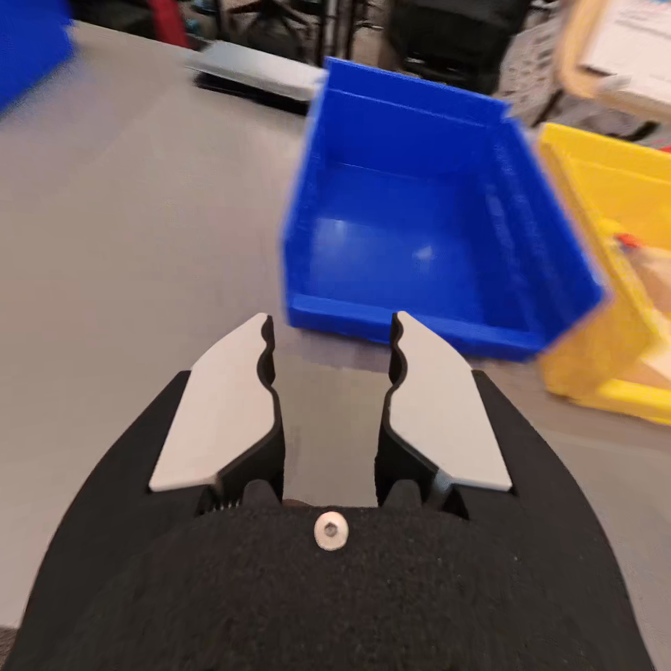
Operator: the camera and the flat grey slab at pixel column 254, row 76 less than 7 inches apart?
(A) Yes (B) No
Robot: (B)
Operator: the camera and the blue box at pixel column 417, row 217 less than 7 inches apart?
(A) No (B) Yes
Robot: (A)
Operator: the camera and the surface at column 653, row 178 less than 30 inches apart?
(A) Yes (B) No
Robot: (A)
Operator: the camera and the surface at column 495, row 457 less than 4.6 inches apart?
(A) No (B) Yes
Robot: (B)
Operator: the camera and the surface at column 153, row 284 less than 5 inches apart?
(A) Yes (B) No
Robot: (B)
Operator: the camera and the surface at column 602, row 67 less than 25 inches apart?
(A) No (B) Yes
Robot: (B)
